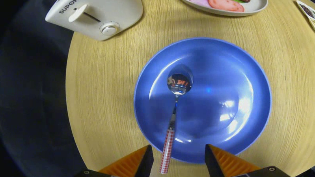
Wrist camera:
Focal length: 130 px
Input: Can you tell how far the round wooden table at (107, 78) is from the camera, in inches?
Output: 10.1 in
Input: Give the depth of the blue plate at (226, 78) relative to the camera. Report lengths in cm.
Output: 17.7 cm
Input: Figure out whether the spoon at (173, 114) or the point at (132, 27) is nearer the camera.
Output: the spoon at (173, 114)
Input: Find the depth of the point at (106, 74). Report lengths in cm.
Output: 25.9 cm
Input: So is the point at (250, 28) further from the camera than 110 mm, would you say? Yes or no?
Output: yes
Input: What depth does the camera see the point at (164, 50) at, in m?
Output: 0.184 m
